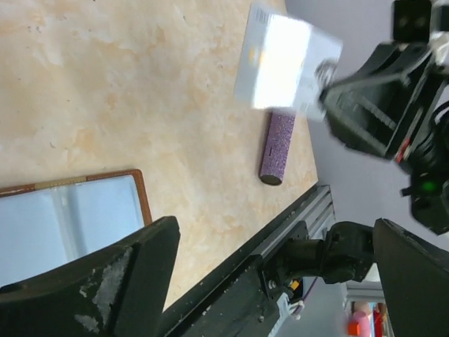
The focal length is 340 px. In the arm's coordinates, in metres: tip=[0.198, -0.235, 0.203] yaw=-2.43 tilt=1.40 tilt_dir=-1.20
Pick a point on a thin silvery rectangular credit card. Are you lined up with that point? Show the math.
Thin silvery rectangular credit card: pixel (289, 57)
Spot straight below the gripper: (40, 250)
Gap right in the picture ≈ 0.032 m
Gap up in the picture ≈ 0.115 m
Picture right, in the arm's axes = (cos(yaw), sin(yaw)) = (cos(-2.43), sin(-2.43)) = (-0.757, -0.653)
Picture up, in the arm's axes = (-sin(yaw), cos(yaw)) = (0.653, -0.757)
Move = gap right × picture right + gap up × picture up = 0.032 × (-0.757, -0.653) + 0.115 × (0.653, -0.757) = (0.051, -0.108) m
Target = tip + move = (0.198, -0.235) + (0.051, -0.108) = (0.249, -0.343) m
Distance to move = √(0.051² + (-0.108)²) = 0.119 m
Lined up (within 0.02 m)? 0.119 ≥ 0.02, so no
